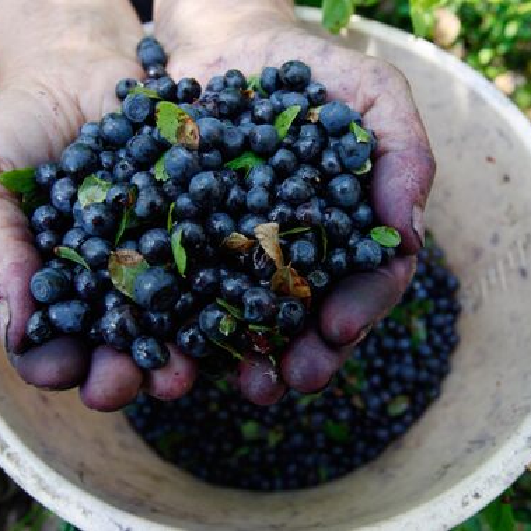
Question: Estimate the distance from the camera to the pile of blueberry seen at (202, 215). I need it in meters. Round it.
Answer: ~0.39 meters

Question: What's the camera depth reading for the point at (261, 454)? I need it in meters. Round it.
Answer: ~0.51 meters

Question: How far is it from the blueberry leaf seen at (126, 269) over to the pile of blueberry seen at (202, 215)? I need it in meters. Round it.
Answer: ~0.03 meters

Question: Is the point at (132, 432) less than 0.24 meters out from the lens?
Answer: no

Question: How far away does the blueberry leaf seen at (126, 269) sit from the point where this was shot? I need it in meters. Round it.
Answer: ~0.39 meters

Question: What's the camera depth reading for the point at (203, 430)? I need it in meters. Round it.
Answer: ~0.51 meters

